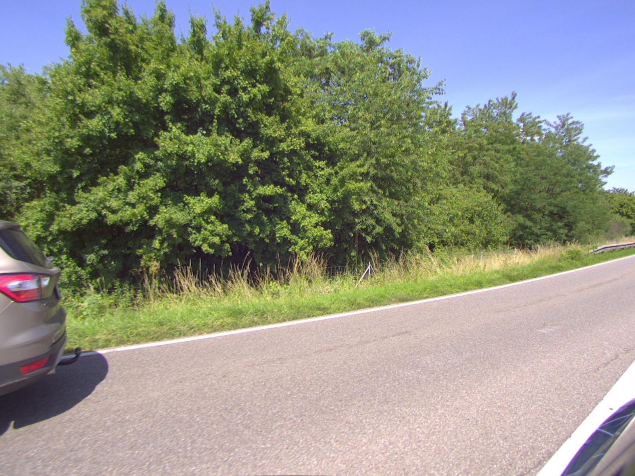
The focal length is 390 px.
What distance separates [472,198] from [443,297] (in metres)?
26.9

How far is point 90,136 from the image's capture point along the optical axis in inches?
382

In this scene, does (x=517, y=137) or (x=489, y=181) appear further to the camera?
(x=517, y=137)

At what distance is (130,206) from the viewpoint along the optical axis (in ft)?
30.8

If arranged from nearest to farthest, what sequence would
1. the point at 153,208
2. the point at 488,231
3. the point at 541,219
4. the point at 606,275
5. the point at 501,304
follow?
the point at 501,304 < the point at 153,208 < the point at 606,275 < the point at 488,231 < the point at 541,219

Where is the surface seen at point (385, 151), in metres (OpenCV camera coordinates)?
(2.68, -3.31, 15.87)

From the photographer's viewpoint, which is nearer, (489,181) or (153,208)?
(153,208)

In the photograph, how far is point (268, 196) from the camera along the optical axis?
11436 mm

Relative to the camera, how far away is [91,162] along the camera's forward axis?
34.1 feet

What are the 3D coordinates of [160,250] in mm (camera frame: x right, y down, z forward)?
(-3900, 305, 9540)

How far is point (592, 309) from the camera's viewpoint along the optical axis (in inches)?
315

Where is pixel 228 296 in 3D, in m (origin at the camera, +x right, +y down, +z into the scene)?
(-2.10, 1.31, 9.11)

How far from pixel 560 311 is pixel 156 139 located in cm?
905

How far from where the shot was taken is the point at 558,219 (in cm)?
3765

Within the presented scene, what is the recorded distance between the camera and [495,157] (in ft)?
131

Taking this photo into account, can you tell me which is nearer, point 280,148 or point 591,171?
point 280,148

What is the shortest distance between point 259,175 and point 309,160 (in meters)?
2.32

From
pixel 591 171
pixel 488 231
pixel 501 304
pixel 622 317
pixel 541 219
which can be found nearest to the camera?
pixel 622 317

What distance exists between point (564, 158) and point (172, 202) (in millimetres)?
39732

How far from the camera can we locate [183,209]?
32.2 ft

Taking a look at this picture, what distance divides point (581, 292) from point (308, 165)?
27.1 ft

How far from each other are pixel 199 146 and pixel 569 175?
37.2 meters

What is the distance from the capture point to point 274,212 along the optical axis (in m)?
11.5
